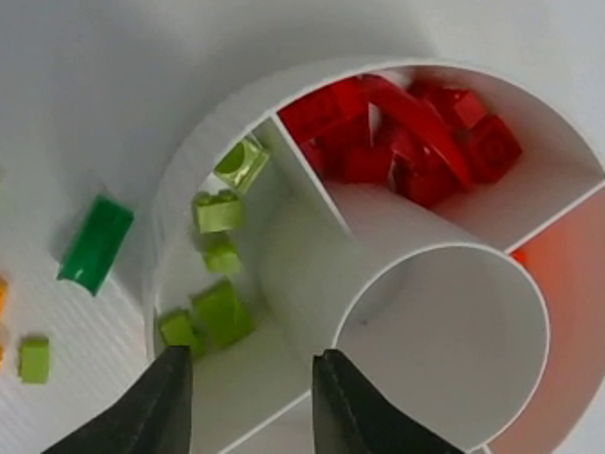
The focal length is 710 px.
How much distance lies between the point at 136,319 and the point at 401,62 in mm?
156

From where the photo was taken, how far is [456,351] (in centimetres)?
21.9

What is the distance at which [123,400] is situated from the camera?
10.5 centimetres

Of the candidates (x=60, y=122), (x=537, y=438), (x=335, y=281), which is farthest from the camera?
(x=60, y=122)

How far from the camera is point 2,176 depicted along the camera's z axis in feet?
0.84

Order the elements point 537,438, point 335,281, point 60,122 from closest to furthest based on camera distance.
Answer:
1. point 335,281
2. point 537,438
3. point 60,122

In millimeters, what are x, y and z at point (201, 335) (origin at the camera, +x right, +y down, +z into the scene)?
(-37, 39, 256)

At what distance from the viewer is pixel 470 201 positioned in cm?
24.3

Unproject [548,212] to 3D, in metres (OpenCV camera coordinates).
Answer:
(0.072, -0.004, 0.213)

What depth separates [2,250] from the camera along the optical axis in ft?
0.86

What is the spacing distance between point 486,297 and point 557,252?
55 mm

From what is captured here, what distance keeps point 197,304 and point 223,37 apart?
0.326 ft

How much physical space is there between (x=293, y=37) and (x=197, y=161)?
98 millimetres

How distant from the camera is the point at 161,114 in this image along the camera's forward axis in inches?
10.50

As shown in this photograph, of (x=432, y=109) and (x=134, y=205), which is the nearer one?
(x=432, y=109)

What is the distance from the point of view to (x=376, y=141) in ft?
0.82

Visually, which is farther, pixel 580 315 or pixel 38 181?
pixel 38 181

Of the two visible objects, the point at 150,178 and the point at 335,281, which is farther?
the point at 150,178

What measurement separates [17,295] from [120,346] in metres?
0.04

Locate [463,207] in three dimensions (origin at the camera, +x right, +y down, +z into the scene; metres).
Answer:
(0.053, -0.006, 0.242)

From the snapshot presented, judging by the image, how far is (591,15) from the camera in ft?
0.98

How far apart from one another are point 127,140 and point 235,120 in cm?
8.0

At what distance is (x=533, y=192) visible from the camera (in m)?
0.23
